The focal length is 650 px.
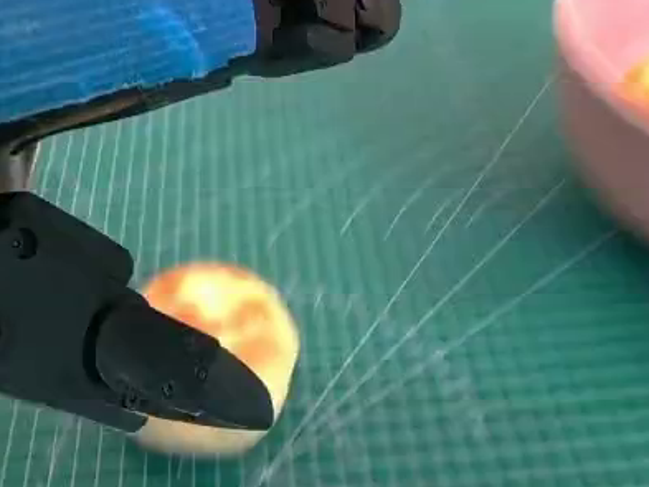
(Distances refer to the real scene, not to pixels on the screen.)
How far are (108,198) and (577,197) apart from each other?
0.241m

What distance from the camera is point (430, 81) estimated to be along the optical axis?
1.300 ft

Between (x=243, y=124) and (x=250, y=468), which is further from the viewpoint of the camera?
(x=243, y=124)

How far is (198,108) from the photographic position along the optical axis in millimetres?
380

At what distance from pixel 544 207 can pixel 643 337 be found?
0.079 m

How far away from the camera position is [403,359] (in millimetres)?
279

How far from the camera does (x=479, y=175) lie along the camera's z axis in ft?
1.139

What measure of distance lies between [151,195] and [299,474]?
16.5 centimetres

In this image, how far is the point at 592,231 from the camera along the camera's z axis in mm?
323

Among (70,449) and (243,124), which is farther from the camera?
(243,124)

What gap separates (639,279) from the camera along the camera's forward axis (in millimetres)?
306

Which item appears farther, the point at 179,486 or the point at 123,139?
the point at 123,139

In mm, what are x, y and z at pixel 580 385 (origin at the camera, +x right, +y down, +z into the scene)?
(104, 58, 272)

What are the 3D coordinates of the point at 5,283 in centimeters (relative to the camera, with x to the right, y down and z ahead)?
(-4.1, 0.5, 8.1)

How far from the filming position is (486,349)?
282mm

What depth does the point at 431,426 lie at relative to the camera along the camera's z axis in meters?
0.260

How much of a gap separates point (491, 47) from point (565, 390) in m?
0.236

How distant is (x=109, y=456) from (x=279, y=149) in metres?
0.185

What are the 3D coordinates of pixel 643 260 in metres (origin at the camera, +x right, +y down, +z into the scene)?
(0.148, 0.008, 0.313)

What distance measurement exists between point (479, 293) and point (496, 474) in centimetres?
8.3

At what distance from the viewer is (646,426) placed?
0.262m
